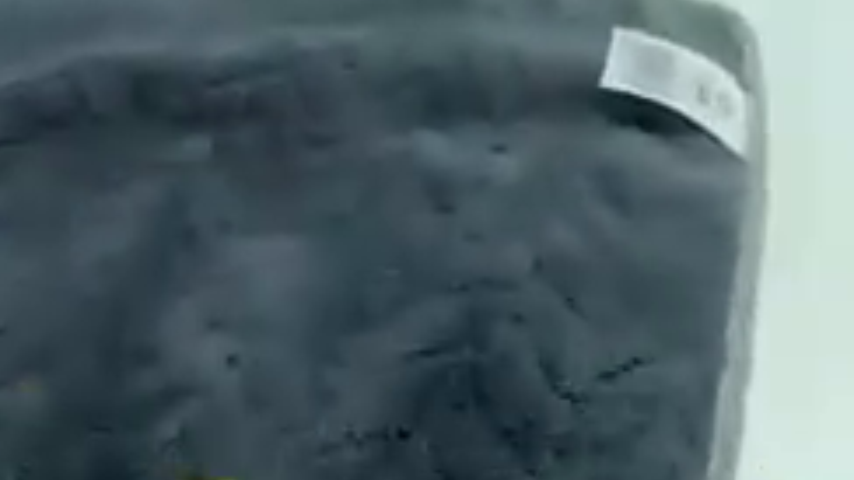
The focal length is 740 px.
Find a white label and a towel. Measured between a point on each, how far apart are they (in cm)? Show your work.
White label: pixel (680, 89), depth ≈ 22.9 cm
Towel: pixel (187, 204), depth ≈ 18.5 cm
Gap across the image ≈ 14.6 cm
Depth gap = 22.9 − 18.5 = 4.4 cm
Straight-line distance = √(gap across the image² + depth gap²) = √(14.6² + 4.4²) = 15.2 cm
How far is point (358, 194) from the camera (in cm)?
19.0
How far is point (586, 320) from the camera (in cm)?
16.6
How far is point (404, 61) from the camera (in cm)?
22.9
